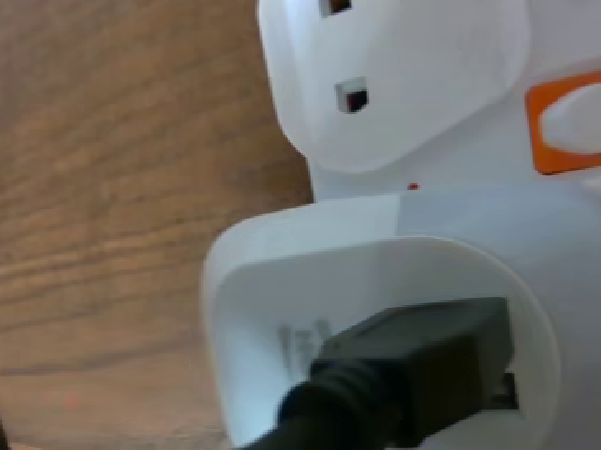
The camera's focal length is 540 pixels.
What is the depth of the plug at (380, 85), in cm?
10.0
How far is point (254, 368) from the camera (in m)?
0.089
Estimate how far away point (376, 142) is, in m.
0.101
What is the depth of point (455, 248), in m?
0.069
